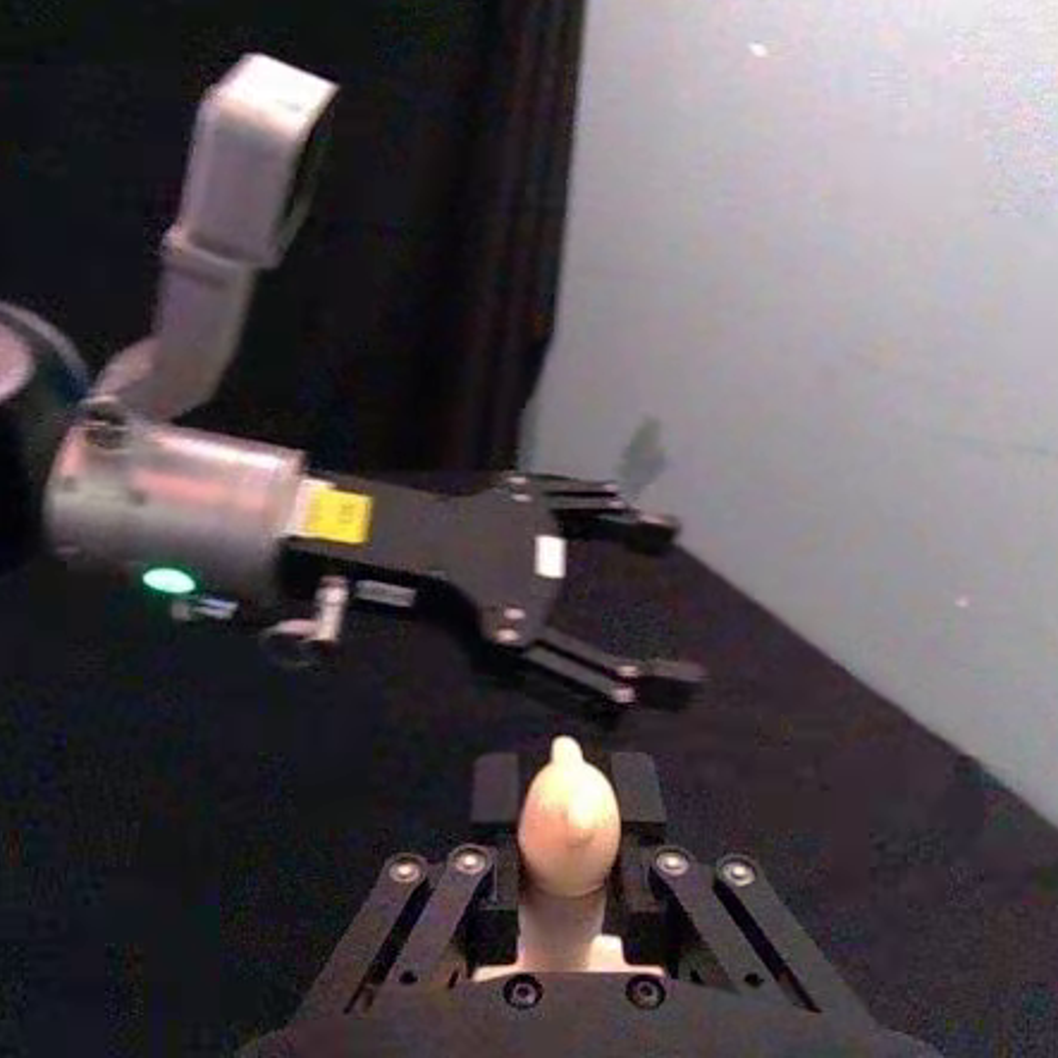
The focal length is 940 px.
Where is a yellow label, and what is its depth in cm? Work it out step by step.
Pixel: (337, 514)
Opposite edges: (307, 510), (368, 521)
Span in pixels = √((368 − 307)² + (521 − 510)²) = 62 px
Real span ≈ 2.2 cm
Depth = focal length × real span / span in pixels = 940 × 2.2 / 62 = 33.4 cm
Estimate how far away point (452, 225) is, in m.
0.939
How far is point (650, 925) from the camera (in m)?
0.130
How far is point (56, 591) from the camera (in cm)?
52.8
